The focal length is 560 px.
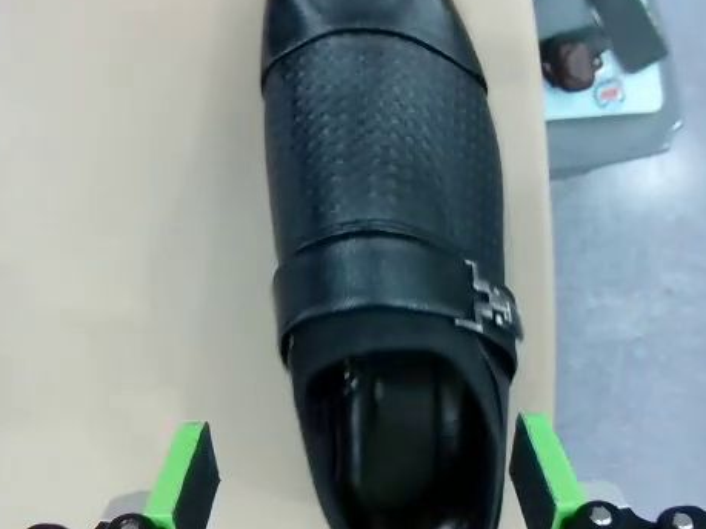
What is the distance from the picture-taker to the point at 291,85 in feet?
0.612

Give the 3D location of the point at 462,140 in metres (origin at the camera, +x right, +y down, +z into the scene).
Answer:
(0.037, -0.042, 0.183)

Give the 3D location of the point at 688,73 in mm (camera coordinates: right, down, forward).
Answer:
(751, -432, 1046)

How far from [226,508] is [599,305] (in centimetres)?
108.2

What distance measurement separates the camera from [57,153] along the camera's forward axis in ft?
0.783

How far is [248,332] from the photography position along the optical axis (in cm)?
25.1

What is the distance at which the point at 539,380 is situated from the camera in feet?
0.814

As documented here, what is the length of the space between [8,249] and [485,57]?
248 millimetres

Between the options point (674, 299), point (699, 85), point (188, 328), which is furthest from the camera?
point (674, 299)

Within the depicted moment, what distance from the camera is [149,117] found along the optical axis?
234 mm

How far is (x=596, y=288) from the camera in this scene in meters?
1.154

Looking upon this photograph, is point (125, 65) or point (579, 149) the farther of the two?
point (579, 149)

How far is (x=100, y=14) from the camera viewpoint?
22.4 cm

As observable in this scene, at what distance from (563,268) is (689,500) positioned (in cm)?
81.0

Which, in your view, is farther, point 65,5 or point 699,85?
point 699,85

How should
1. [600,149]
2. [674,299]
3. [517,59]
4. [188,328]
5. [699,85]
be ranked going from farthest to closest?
[674,299]
[699,85]
[600,149]
[188,328]
[517,59]

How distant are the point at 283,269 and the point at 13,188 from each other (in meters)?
0.170

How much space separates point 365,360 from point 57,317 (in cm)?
18.3

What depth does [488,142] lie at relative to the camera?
0.647 ft

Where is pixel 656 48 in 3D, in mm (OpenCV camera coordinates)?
(403, -289, 630)

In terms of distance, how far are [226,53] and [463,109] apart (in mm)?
108

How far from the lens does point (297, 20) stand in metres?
0.190

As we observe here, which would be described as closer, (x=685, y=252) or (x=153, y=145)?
(x=153, y=145)
